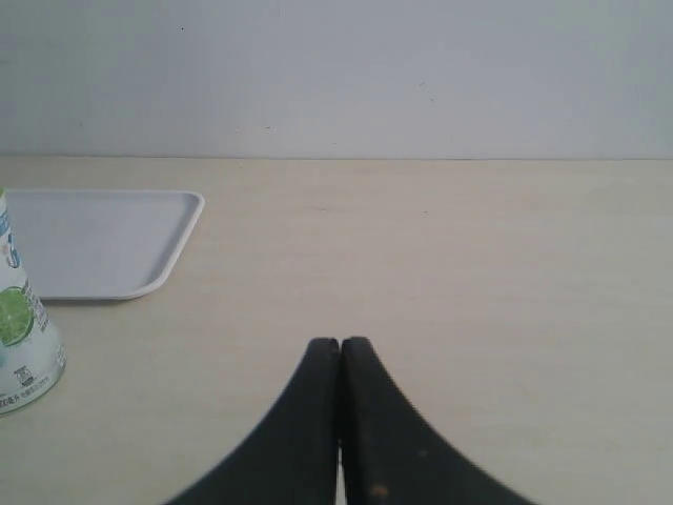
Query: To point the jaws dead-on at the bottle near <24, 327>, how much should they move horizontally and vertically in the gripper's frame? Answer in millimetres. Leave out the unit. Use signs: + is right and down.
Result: -195, 99
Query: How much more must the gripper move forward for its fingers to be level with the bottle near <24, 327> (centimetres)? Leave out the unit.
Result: 19.0
